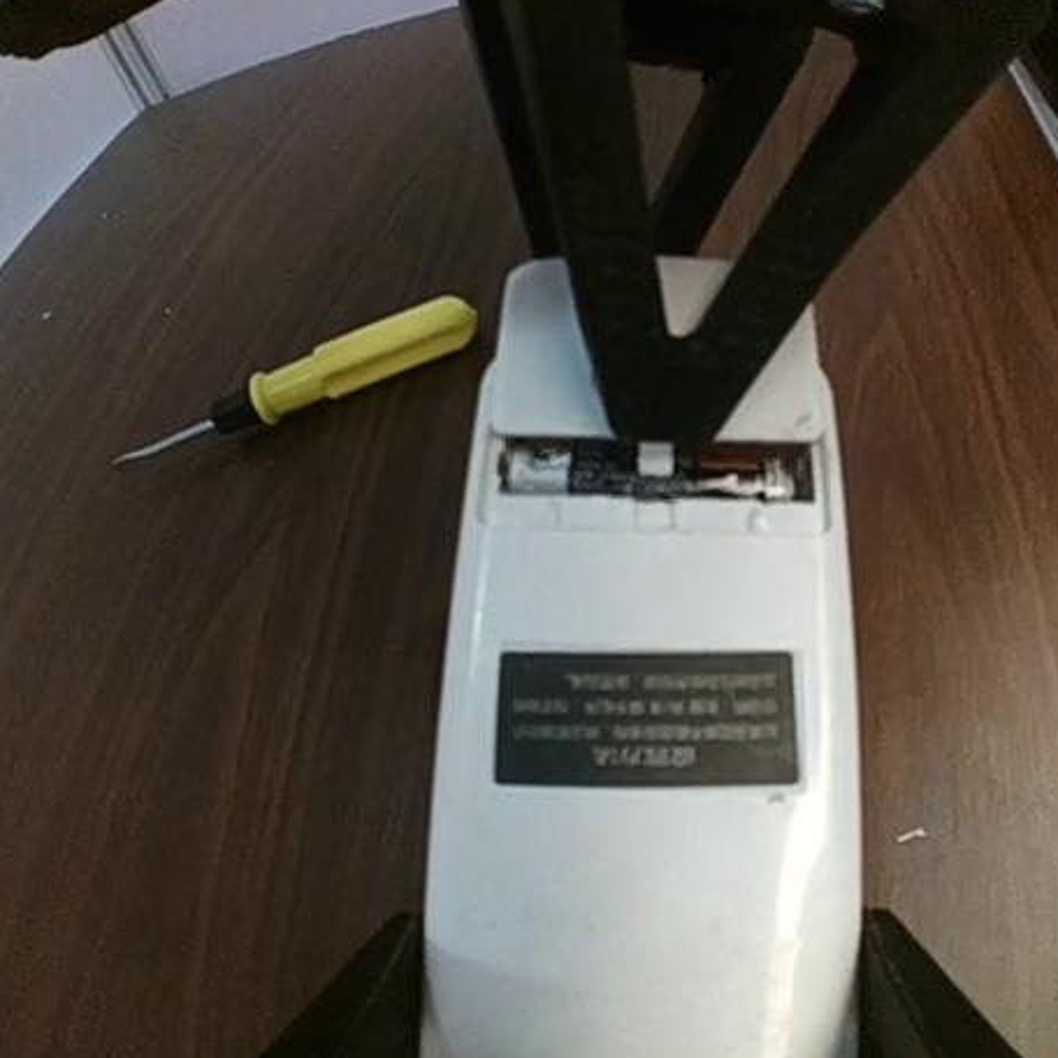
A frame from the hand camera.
Check the length of the black label.
(A) 64 millimeters
(B) 11 millimeters
(C) 36 millimeters
(D) 20 millimeters
(C)
Set the gripper width for the black label: how wide is it, in millimetres?
16 millimeters
Between the yellow-handled screwdriver and the black label, which is further from where the shot was taken?
(A) the black label
(B) the yellow-handled screwdriver
(B)
What's the straight distance from the black label at 585,718 over to the yellow-handled screwdriver at 430,330?
(A) 188 millimeters
(B) 891 millimeters
(C) 410 millimeters
(A)
